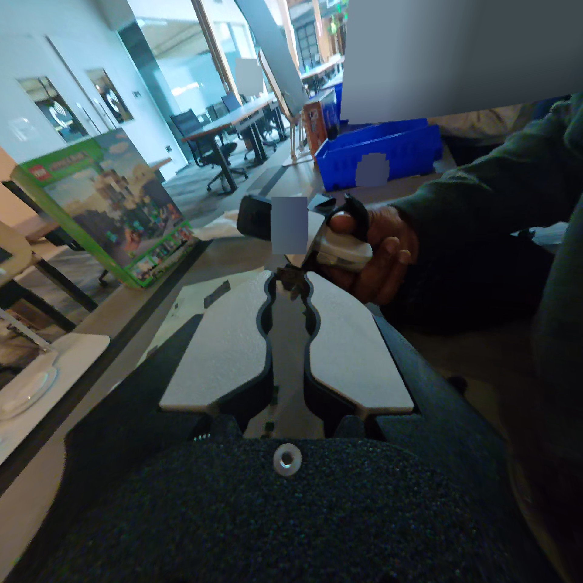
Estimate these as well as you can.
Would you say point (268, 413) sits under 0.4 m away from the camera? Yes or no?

yes

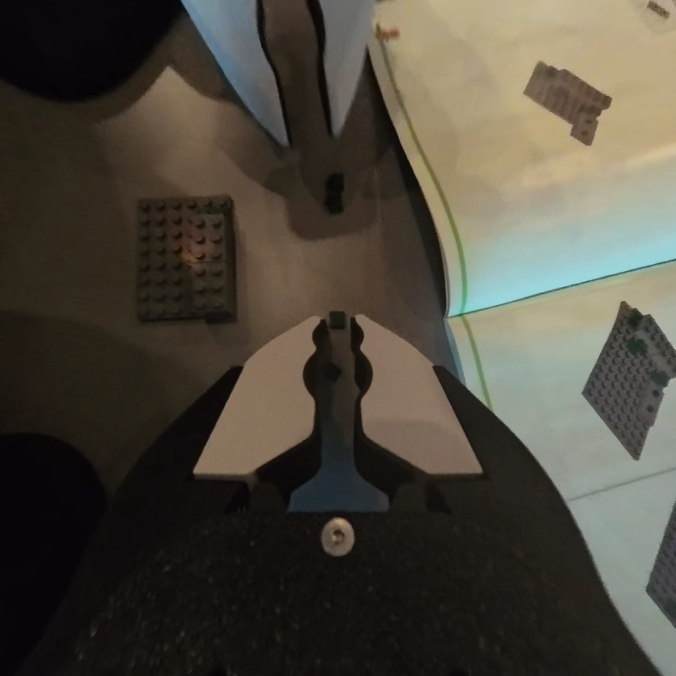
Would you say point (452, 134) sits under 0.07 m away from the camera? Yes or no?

no

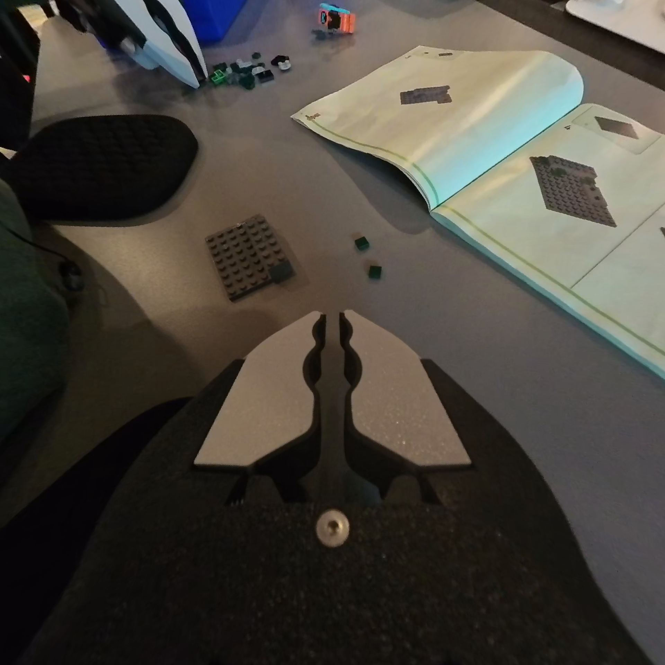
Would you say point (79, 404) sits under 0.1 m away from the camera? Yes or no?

no

